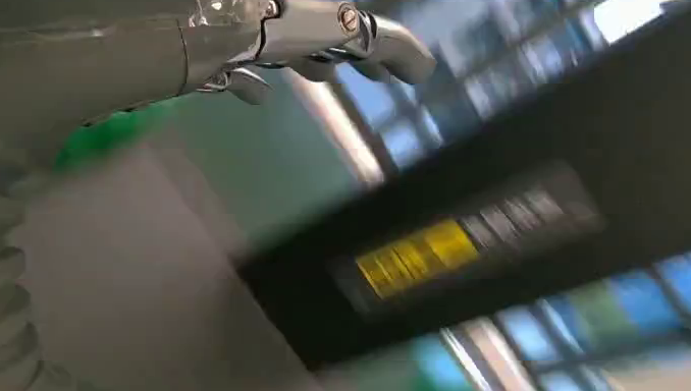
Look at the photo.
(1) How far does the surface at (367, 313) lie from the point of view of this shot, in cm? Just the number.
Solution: 38.4
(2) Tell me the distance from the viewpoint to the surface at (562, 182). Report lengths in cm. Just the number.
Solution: 29.3
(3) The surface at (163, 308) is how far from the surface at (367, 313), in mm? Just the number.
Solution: 168
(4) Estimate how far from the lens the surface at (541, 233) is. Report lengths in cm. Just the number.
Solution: 31.0
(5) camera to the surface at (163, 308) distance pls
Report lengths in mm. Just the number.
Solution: 337
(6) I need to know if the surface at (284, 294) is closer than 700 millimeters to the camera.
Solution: yes
